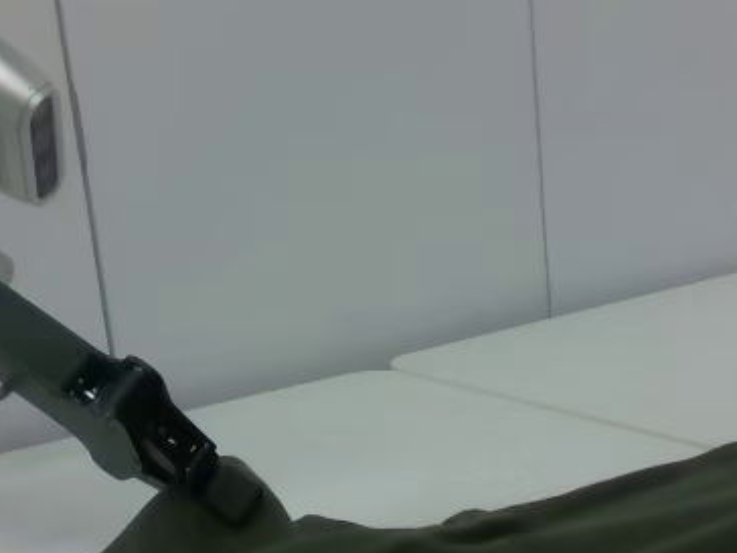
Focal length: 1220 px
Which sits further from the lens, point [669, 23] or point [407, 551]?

Point [669, 23].

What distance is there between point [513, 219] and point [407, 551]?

533 mm.

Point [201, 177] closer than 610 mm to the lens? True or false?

False.

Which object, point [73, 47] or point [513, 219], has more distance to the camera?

Point [513, 219].

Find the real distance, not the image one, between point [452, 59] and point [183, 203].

244 mm.

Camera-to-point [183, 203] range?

838 mm.

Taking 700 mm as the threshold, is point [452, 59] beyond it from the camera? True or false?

True.

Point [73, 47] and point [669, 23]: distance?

506 mm.

